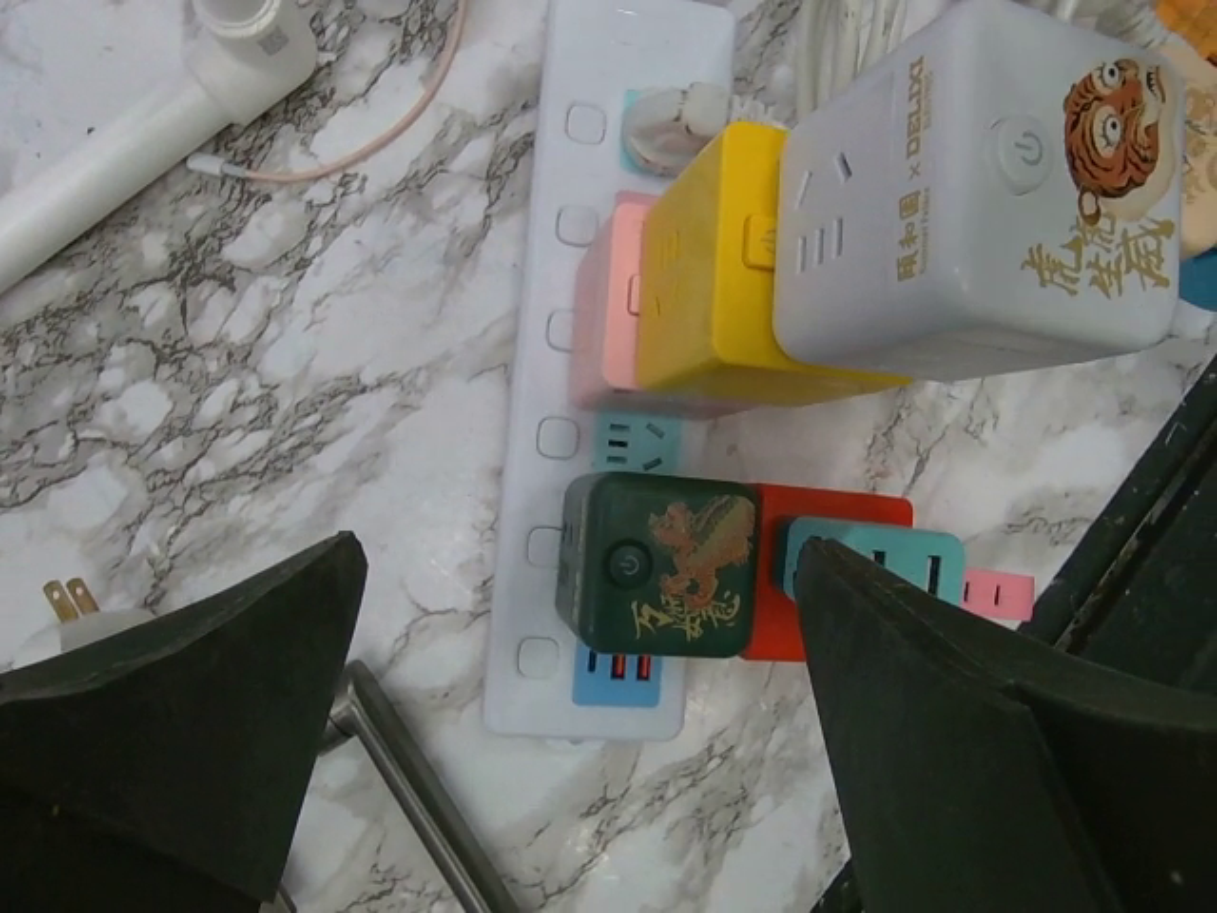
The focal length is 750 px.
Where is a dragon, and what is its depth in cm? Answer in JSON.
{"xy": [708, 541], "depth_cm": 23.4}
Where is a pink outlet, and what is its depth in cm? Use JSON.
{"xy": [995, 594], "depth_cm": 26.4}
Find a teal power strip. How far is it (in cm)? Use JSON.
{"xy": [632, 442], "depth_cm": 29.0}
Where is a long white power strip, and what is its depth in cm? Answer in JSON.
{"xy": [611, 48], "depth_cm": 29.4}
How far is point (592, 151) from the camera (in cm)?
29.2
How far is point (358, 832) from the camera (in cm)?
31.0
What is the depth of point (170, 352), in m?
0.317
